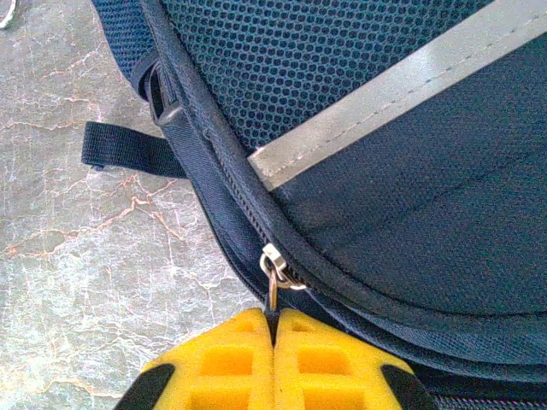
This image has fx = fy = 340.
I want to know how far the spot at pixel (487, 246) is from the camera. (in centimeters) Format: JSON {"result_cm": 8.3}
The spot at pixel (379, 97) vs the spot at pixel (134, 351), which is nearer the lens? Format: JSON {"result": "spot at pixel (379, 97)"}
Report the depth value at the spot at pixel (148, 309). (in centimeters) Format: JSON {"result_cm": 21.0}
